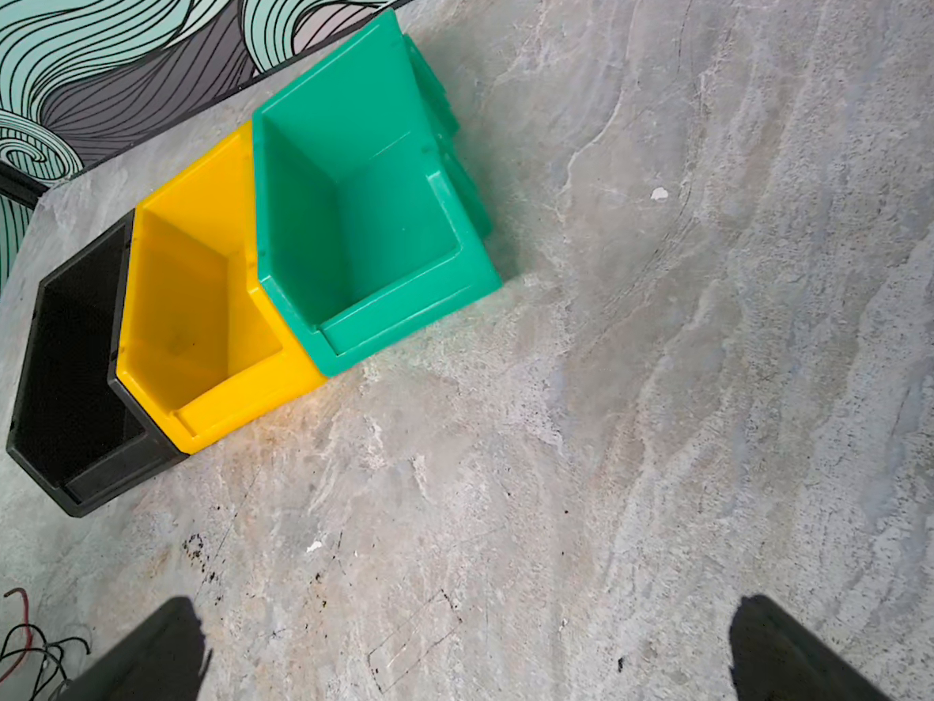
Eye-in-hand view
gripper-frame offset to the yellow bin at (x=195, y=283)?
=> Left: 20.4 centimetres, down: 7.5 centimetres, forward: 32.5 centimetres.
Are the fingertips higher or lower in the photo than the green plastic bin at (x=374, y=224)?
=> Lower.
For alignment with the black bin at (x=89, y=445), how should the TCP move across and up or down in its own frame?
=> Left: 28.1 centimetres, down: 17.4 centimetres.
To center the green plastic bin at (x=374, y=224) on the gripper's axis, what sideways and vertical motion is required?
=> Left: 6.0 centimetres, down: 2.9 centimetres.
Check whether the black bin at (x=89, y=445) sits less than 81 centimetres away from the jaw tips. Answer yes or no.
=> Yes.
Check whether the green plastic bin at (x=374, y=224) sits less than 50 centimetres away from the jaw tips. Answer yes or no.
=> Yes.
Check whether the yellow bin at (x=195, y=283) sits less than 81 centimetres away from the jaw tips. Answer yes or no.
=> Yes.
